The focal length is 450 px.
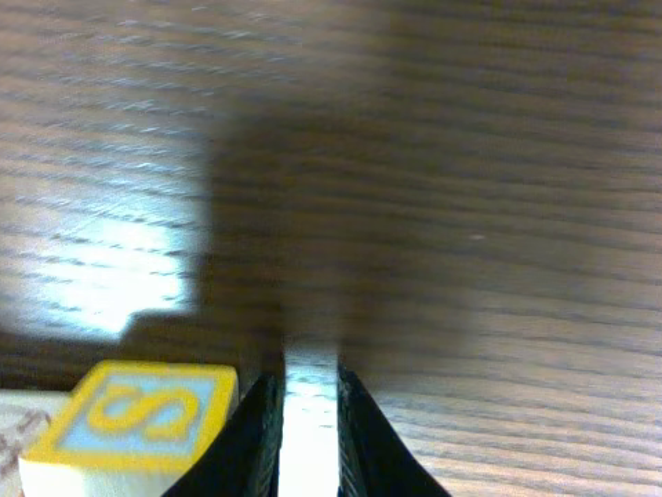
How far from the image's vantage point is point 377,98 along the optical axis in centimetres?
8.0

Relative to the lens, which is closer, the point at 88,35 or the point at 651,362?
the point at 88,35

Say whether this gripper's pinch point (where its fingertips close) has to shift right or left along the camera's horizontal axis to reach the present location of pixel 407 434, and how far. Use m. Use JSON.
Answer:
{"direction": "right", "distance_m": 0.024}

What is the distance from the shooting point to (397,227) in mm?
87

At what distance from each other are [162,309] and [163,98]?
0.134ft

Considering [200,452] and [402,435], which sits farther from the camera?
[402,435]

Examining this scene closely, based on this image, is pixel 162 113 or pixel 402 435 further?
pixel 402 435

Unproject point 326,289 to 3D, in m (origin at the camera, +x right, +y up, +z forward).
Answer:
(-0.001, -0.008, 0.089)

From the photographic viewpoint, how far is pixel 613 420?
102 millimetres

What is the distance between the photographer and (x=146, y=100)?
7.7 cm

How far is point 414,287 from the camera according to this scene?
0.090 metres

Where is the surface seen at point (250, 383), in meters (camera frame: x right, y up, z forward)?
(-0.017, -0.028, 0.094)

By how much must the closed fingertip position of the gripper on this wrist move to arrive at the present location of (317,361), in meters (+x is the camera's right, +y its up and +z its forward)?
(0.004, 0.011, -0.001)

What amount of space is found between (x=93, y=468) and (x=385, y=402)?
0.188 ft

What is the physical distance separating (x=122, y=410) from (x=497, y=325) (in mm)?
75

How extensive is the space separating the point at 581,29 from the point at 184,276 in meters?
0.084

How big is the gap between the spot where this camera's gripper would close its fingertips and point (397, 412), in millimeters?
22

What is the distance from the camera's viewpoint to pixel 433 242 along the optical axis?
88 millimetres

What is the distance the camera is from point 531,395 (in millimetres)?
99

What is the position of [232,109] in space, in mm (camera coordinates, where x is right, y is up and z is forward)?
(-18, 25, 79)

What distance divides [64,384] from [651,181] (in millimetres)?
124

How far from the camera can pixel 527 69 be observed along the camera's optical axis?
0.080 meters

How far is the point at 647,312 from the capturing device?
95 millimetres

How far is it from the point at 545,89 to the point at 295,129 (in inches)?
1.76
